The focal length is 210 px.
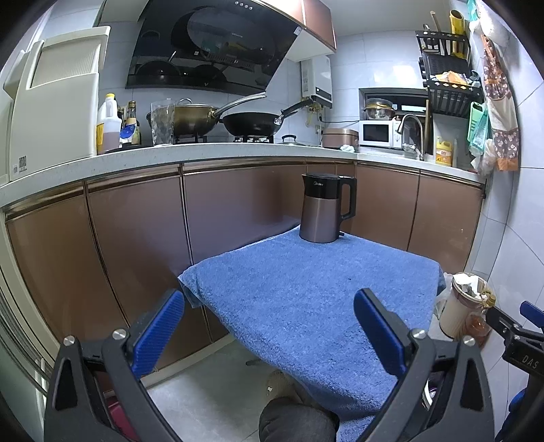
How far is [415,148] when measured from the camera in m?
1.258

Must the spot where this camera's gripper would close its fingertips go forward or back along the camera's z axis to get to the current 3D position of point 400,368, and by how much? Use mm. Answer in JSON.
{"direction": "back", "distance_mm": 74}

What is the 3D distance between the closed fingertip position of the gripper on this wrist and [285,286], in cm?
37.3

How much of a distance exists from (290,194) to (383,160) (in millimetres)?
750

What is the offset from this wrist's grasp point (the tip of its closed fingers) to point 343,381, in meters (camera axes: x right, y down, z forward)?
(0.110, 0.192, 0.103)

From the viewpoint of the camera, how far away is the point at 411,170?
101.4 centimetres

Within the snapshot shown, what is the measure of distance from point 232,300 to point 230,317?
50mm

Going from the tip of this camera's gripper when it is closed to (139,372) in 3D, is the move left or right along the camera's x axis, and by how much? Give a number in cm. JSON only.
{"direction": "left", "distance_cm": 5.3}

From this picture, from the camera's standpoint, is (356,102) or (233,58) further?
(356,102)

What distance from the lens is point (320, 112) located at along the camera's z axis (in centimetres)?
174.7

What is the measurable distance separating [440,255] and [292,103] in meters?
1.571

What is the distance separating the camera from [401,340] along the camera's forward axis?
0.062 meters

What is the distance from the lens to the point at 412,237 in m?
1.104

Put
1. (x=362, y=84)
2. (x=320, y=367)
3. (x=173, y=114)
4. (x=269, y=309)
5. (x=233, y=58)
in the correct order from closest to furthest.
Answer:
(x=320, y=367) → (x=269, y=309) → (x=173, y=114) → (x=233, y=58) → (x=362, y=84)

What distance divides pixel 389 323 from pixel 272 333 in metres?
0.311

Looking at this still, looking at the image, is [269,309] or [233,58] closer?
[269,309]

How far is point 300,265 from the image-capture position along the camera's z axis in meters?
0.582

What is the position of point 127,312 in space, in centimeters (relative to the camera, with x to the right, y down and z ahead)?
(-39.1, 23.2, 44.4)

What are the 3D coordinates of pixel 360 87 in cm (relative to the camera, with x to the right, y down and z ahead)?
(84.7, -131.3, 149.0)

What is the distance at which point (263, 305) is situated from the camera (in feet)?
1.377

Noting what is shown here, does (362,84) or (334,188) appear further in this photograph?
(362,84)

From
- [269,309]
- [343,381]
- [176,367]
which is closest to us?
[343,381]

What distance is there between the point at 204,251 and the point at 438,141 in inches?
70.35

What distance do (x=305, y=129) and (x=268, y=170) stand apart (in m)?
1.219

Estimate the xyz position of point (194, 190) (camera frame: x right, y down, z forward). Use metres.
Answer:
(-0.203, -0.102, 0.535)

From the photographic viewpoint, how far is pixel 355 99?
156.5cm

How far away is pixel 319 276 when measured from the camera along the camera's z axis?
52.4 centimetres
